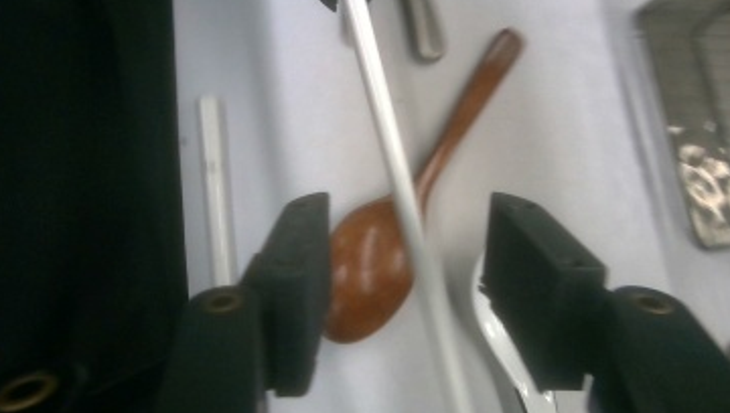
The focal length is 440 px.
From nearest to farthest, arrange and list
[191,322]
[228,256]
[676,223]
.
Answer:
1. [191,322]
2. [228,256]
3. [676,223]

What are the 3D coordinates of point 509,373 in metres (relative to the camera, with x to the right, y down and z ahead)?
(0.062, 0.072, 0.190)

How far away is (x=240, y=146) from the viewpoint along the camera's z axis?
0.634 feet

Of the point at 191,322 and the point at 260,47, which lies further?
the point at 260,47

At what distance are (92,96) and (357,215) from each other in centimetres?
13.7

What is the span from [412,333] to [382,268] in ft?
0.124

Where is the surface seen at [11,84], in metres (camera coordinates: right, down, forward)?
(-0.155, -0.054, 0.192)

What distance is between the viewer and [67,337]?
199 millimetres

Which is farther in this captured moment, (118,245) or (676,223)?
(676,223)

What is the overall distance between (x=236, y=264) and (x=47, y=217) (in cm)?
9.0

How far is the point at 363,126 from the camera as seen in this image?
0.208 metres

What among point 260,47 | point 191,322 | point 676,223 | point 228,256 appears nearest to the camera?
point 191,322

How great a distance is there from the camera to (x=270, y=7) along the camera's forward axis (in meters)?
0.209

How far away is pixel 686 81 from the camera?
23.4 cm

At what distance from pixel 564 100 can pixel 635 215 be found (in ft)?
0.240

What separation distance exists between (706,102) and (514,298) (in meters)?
0.213

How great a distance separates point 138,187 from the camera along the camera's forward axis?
0.670 ft

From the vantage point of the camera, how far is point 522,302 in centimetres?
8.5

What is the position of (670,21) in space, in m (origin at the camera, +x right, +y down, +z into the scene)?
(0.170, -0.103, 0.240)

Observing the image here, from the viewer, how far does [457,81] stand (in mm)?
225

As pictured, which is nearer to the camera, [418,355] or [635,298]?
[635,298]

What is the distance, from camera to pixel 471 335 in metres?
0.202

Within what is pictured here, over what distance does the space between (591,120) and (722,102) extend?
2.36 inches
